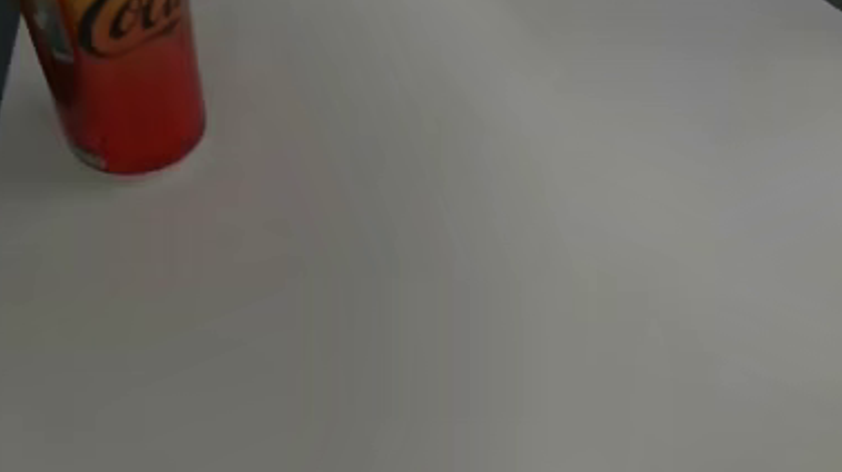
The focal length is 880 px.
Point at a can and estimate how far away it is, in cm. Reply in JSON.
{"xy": [108, 14], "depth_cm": 31.5}
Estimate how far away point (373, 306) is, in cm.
36.6
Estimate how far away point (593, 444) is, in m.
0.341
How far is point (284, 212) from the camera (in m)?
0.387
